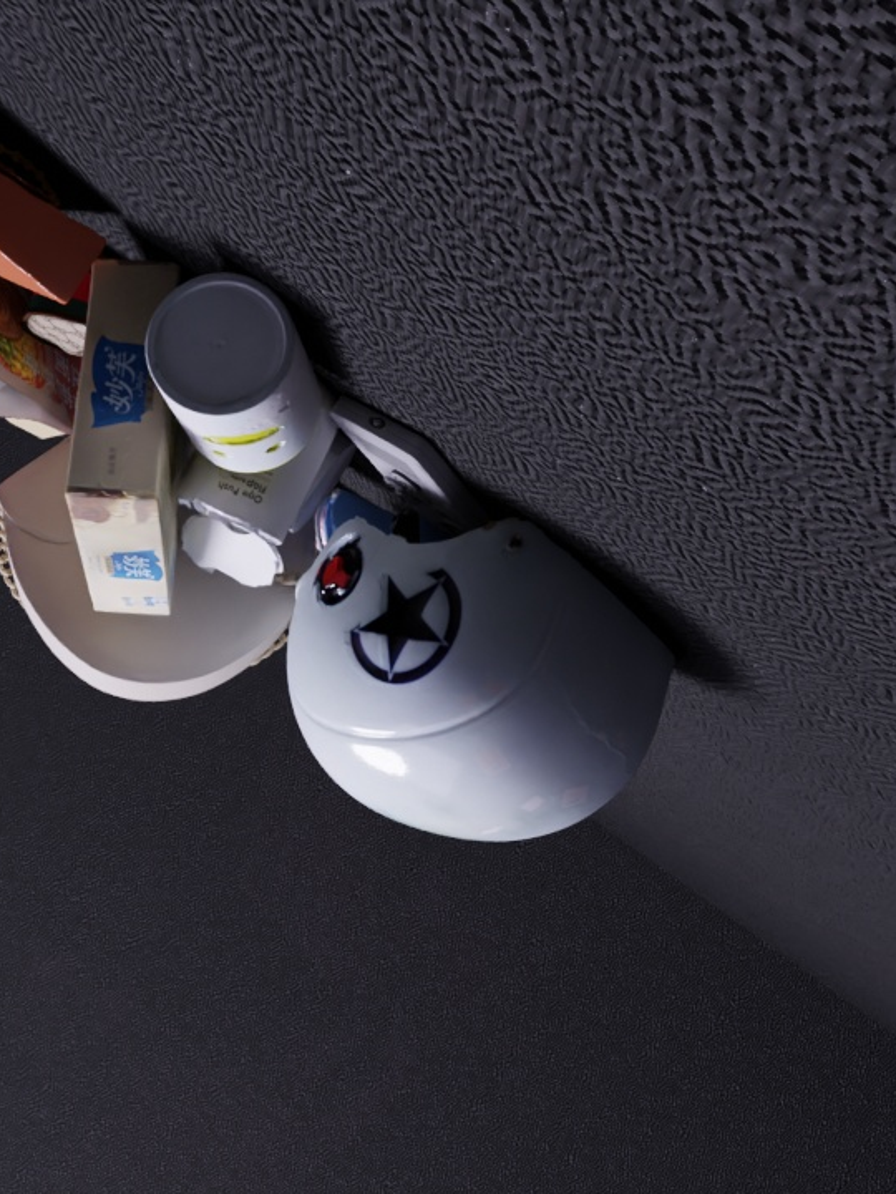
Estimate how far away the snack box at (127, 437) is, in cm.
95.7
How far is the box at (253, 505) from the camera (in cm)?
97.3
